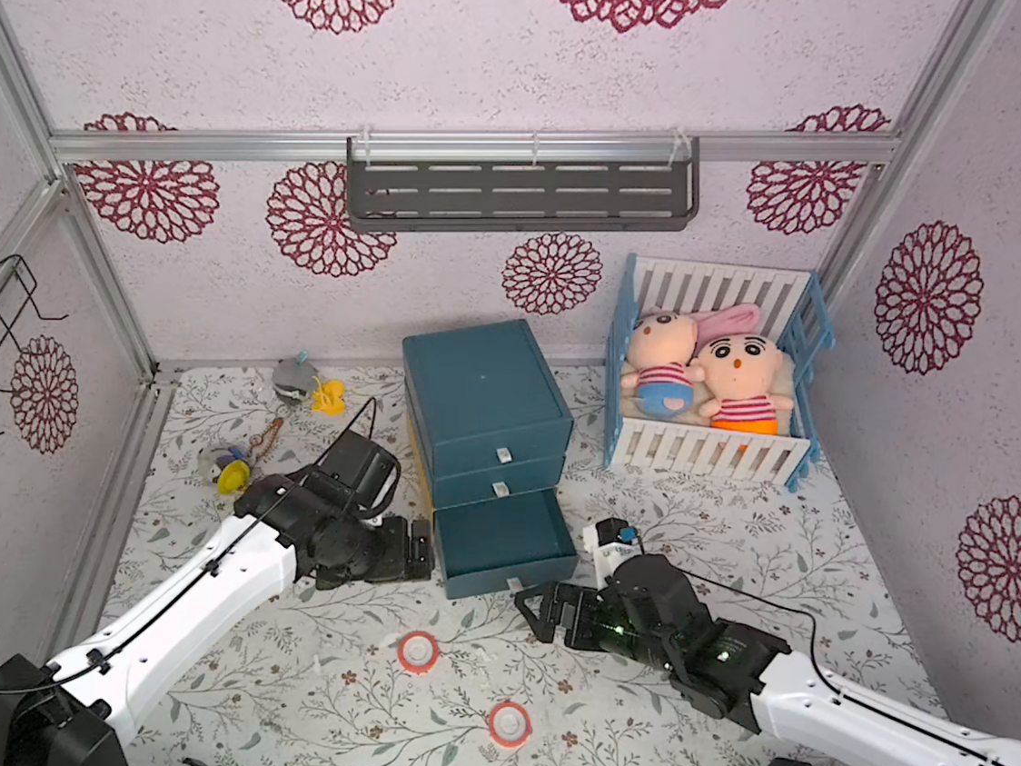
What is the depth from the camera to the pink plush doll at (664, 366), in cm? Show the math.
True size ≈ 16.6 cm
Opposite edges: (655, 416), (674, 315)
Apparent size = √((674 − 655)² + (416 − 315)²) = 103 px
Focal length ≈ 680 px
Distance from the camera = focal length × true size ÷ apparent size = 680 × 16.6 ÷ 103 = 109.6 cm
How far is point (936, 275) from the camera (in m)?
0.923
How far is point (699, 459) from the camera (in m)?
1.059
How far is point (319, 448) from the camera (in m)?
1.123
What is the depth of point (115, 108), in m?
0.925
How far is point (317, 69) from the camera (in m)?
0.887
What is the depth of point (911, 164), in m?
0.954
